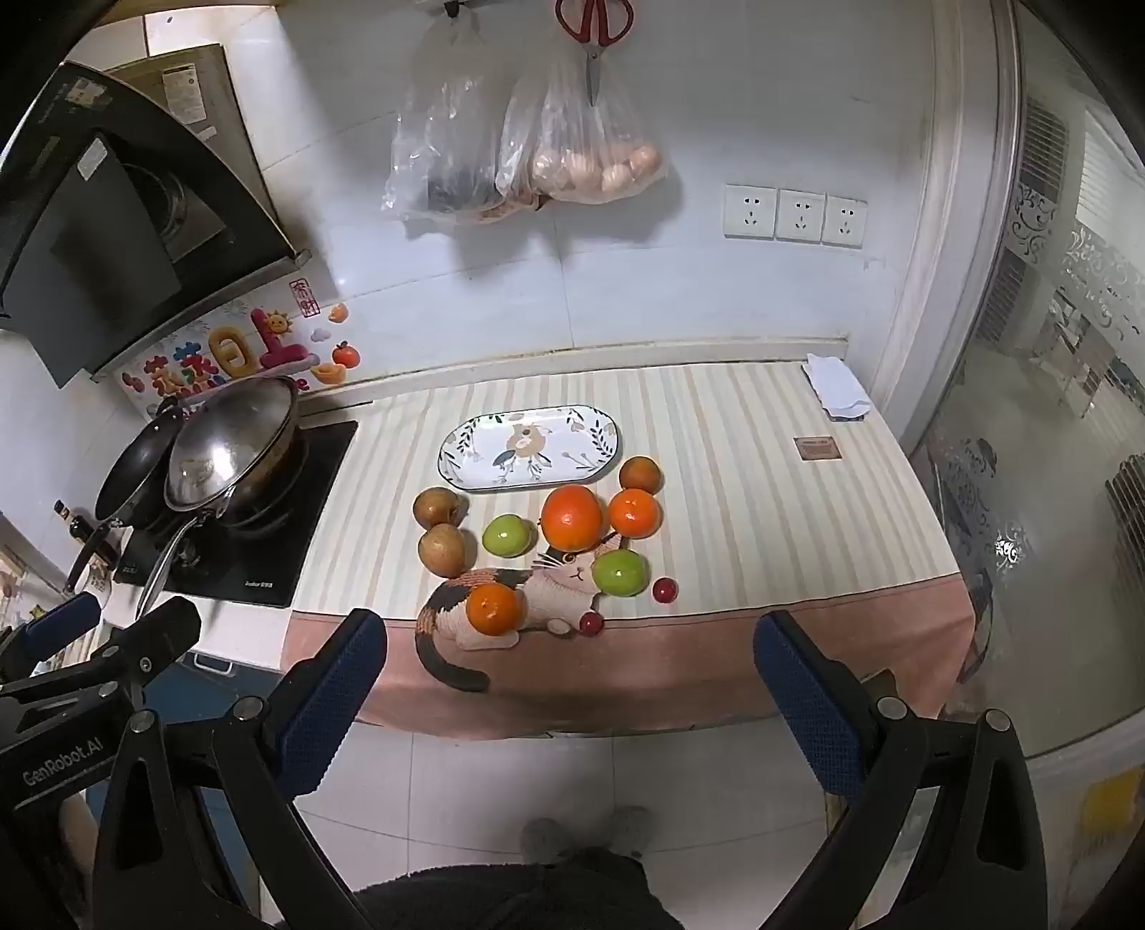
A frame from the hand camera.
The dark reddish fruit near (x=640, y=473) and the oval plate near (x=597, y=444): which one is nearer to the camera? dark reddish fruit
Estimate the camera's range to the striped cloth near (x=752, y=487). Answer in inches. 23.1
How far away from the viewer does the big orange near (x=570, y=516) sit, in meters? 0.526
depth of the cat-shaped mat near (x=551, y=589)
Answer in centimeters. 52.8
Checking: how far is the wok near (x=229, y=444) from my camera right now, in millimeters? 536
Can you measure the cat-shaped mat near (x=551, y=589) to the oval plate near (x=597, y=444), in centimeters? 23.7
